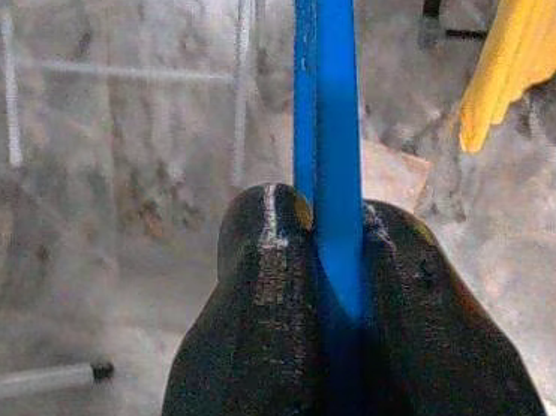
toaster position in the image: Not in this picture.
blue bar in frame: Yes.
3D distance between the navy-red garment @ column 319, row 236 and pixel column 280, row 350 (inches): Not visible.
